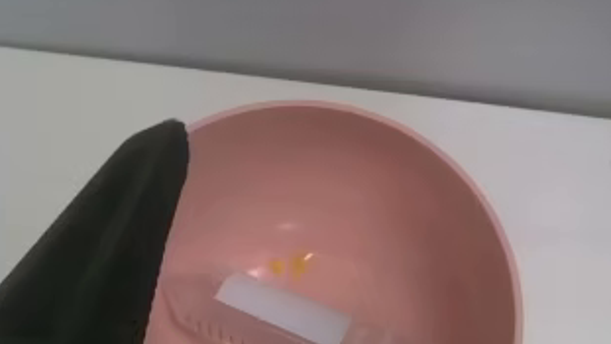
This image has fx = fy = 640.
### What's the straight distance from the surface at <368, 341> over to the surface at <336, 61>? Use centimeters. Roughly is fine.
Looks like 14 cm.

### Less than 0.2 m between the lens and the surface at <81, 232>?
yes

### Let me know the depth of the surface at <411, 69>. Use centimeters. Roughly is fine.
Approximately 32 cm.

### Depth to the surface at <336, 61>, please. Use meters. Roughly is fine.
Depth: 0.32 m.

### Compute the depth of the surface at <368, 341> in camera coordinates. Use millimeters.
About 251 mm.

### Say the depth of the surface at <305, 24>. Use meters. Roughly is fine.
Its depth is about 0.30 m.

